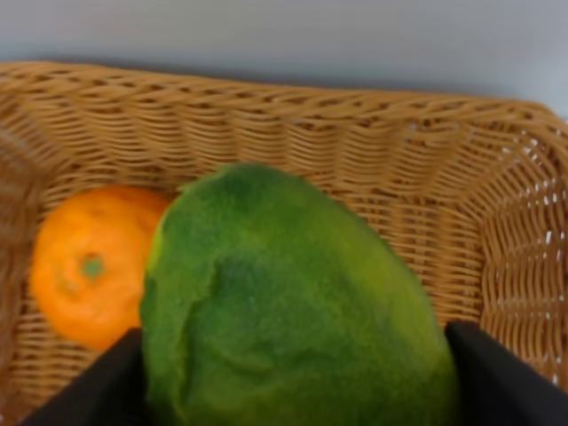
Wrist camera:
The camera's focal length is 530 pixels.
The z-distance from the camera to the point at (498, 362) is 96 mm.
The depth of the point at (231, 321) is 89 mm.
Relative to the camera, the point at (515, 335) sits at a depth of 251 mm.
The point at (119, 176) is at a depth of 306 mm.
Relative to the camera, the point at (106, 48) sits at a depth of 271 mm.
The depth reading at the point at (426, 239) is 295 mm.
